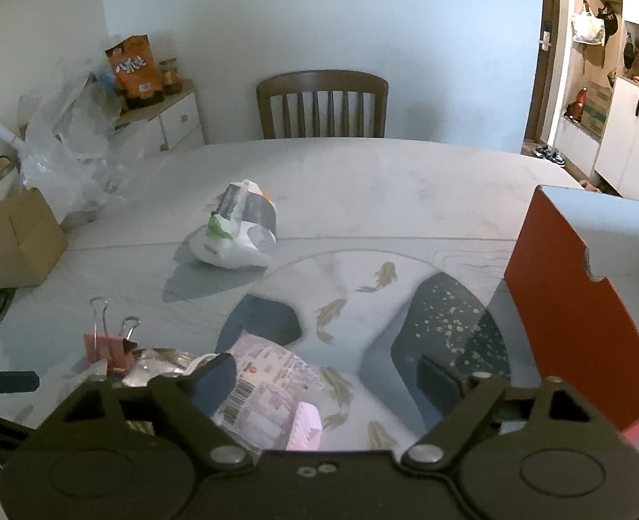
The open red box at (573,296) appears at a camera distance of 19 centimeters.
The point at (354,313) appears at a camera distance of 29 centimeters.
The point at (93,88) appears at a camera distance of 48 centimeters.
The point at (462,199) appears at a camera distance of 42 centimeters.
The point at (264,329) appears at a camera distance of 28 centimeters.
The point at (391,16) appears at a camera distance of 90 centimeters.
